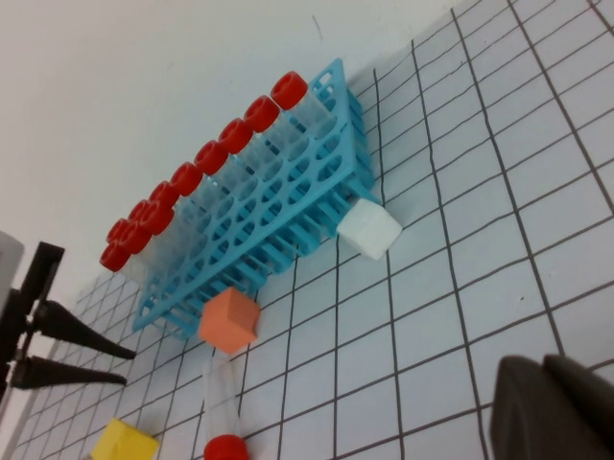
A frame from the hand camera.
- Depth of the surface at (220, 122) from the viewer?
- around 693 mm
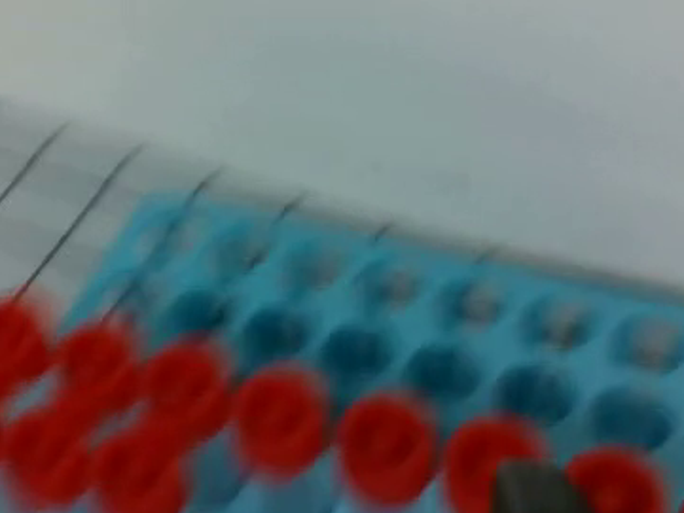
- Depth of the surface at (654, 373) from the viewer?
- around 428 mm
